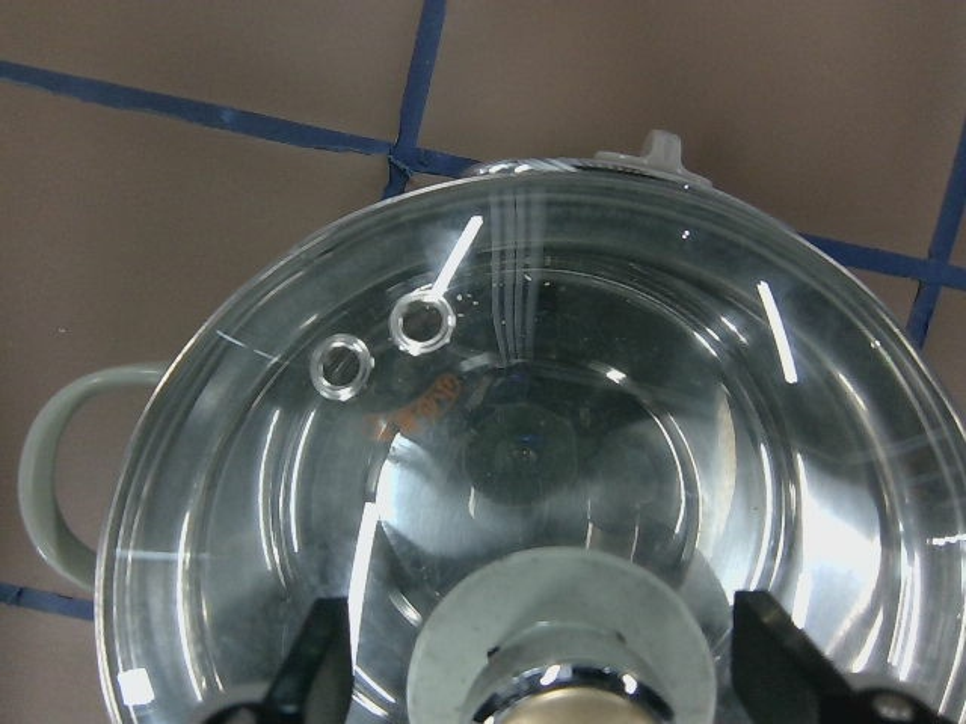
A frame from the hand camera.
pre-approach TCP alignment for the lid: right by 0.081 m, then up by 0.018 m
the lid forward offset from the gripper tips along the gripper's pointing direction: 0.092 m
